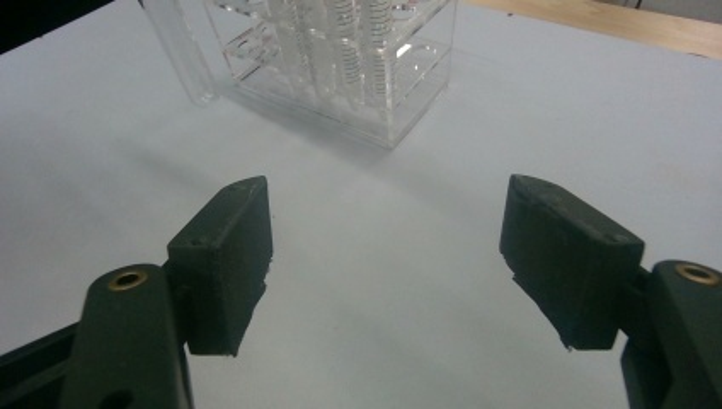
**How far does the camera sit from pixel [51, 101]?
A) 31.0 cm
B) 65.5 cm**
A

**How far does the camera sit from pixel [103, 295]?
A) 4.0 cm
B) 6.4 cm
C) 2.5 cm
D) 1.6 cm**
B

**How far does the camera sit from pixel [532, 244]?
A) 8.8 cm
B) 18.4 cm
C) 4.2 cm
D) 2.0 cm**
A

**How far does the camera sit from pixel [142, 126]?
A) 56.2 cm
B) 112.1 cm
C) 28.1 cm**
C

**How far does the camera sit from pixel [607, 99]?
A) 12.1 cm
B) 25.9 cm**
B

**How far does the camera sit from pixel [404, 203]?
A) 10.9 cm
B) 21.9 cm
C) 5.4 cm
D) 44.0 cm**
B

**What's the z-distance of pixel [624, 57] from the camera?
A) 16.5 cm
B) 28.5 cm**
B

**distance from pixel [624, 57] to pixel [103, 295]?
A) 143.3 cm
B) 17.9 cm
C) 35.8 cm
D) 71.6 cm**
C

